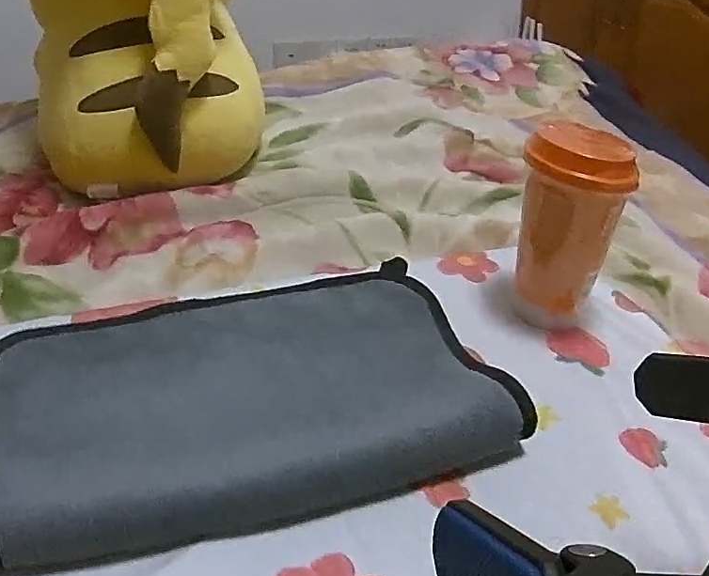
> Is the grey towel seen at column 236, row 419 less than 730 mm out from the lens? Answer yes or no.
yes
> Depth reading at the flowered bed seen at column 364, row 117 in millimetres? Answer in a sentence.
The camera is separated from the flowered bed seen at column 364, row 117 by 855 mm.
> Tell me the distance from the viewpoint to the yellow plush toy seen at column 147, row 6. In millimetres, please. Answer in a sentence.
From where the picture was taken, the yellow plush toy seen at column 147, row 6 is about 585 mm away.
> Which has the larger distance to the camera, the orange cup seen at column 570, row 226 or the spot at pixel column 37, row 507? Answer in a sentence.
Of the two, the orange cup seen at column 570, row 226 and the spot at pixel column 37, row 507, the farther is the orange cup seen at column 570, row 226.
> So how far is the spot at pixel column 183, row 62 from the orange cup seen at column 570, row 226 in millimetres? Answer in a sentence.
Going straight from the spot at pixel column 183, row 62 to the orange cup seen at column 570, row 226 covers 355 mm.
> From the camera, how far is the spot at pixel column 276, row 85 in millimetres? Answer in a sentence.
Looking through the camera, the spot at pixel column 276, row 85 is about 926 mm away.
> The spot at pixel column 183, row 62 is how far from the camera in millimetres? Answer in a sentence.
Seen from the camera, the spot at pixel column 183, row 62 lies at a depth of 583 mm.
